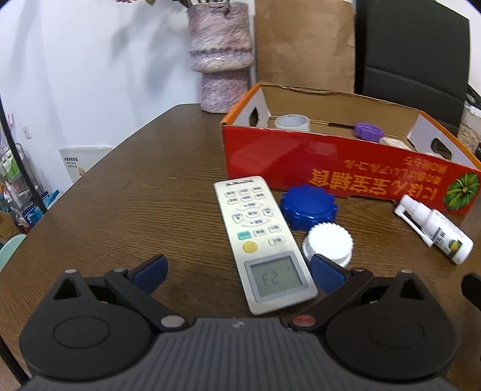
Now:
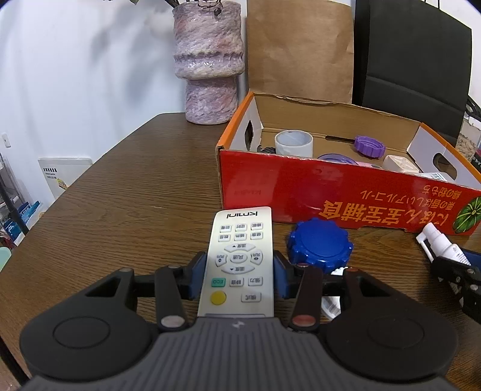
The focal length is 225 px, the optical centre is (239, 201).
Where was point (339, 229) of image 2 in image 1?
[326, 194]
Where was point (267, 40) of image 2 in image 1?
[274, 36]
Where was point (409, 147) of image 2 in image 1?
[409, 135]
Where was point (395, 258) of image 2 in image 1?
[382, 225]
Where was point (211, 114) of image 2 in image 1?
[224, 103]
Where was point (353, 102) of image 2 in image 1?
[355, 92]
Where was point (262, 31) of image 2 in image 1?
[270, 28]
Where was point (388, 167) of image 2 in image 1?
hidden
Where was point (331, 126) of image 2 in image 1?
[333, 114]
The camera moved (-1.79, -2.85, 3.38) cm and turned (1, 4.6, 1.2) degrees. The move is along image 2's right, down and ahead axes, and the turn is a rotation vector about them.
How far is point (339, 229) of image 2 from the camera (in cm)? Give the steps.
Match in image 1: (326, 194)
Lens distortion: too large to triangulate
Depth ~ 17.5 cm
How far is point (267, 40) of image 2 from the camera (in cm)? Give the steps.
Match in image 1: (274, 36)
Lens distortion: too large to triangulate
Depth ~ 34.4 cm
